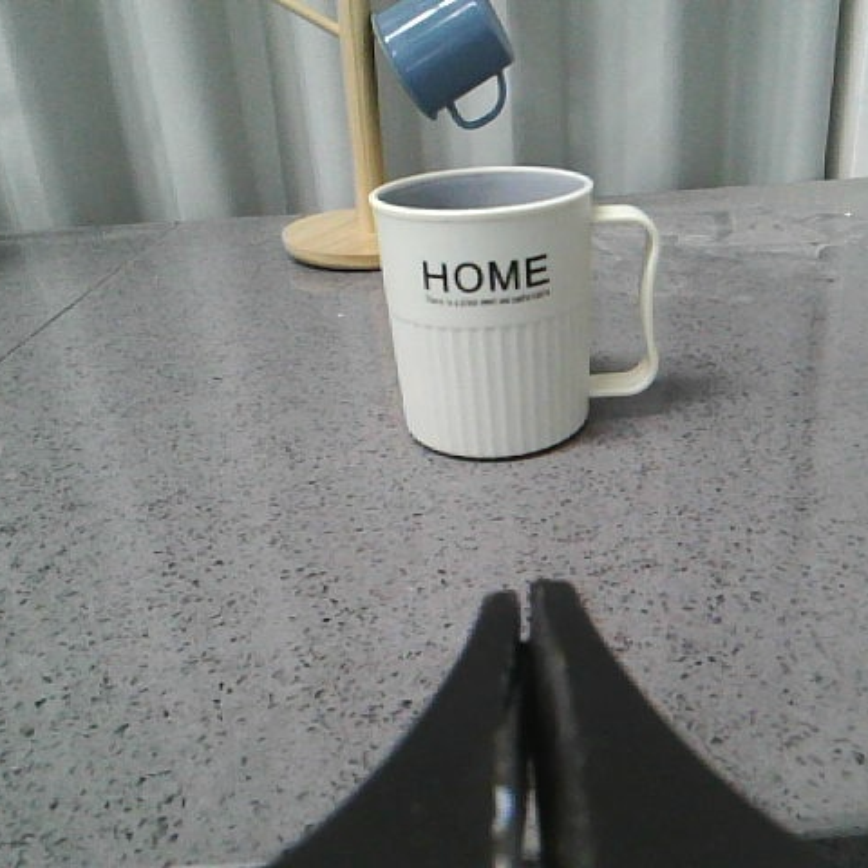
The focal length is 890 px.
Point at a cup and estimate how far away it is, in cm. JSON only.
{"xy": [487, 313], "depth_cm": 31.4}
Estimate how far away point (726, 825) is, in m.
0.06
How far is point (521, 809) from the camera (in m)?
0.07
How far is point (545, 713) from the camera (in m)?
0.09
